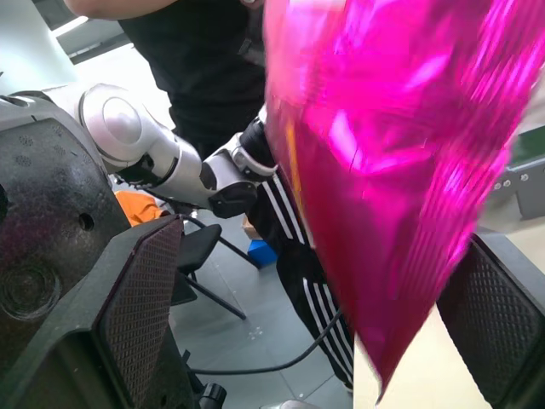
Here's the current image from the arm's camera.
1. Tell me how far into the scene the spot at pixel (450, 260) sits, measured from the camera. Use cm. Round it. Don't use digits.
Seven centimetres
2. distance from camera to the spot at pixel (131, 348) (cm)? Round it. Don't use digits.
Seven centimetres
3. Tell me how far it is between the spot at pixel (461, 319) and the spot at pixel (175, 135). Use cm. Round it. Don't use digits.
Thirty-three centimetres
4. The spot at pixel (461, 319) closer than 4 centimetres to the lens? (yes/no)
No
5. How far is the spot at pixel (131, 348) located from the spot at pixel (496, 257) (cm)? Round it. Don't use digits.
Eight centimetres
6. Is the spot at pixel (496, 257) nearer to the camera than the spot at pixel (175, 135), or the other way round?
The spot at pixel (496, 257)
